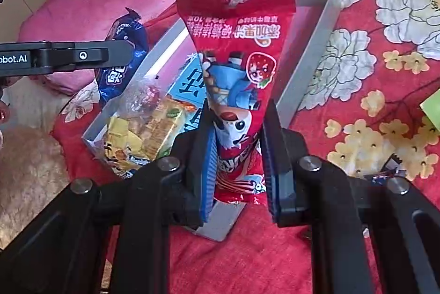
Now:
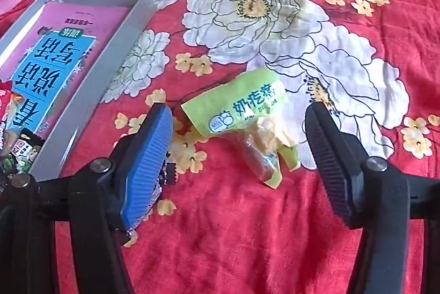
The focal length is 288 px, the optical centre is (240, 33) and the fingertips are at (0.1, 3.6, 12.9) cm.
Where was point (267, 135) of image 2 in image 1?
out of view
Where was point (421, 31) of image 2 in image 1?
out of view
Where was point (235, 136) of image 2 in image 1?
out of view
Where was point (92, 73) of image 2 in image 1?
[295, 77]
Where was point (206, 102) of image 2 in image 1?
out of view
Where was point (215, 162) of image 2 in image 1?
out of view
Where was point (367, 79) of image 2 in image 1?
out of view
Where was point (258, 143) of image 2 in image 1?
out of view
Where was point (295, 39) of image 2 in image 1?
out of view
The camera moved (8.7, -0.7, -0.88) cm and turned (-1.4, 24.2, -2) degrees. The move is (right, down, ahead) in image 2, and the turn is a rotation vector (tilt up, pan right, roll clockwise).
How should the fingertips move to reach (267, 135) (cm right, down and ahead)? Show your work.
In image 1: out of view, so can't triangulate
Depth ≈ 19.2 cm
Right of the camera ≈ 1.9 cm
Down from the camera ≈ 7.1 cm
From the fingertips = (right, down, depth) − fingertips = (1.9, 7.1, 19.2) − (0.1, 3.6, 12.9) = (1.8, 3.5, 6.3) cm
Would the fingertips close on that exact spot? no
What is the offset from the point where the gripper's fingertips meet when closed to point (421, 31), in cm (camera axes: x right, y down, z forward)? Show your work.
In image 1: out of view, so can't triangulate
Depth ≈ 26.0 cm
Right of the camera ≈ 19.1 cm
Down from the camera ≈ -0.3 cm
From the fingertips = (right, down, depth) − fingertips = (19.1, -0.3, 26.0) − (0.1, 3.6, 12.9) = (19.0, -3.9, 13.1) cm
Would the fingertips close on that exact spot? no
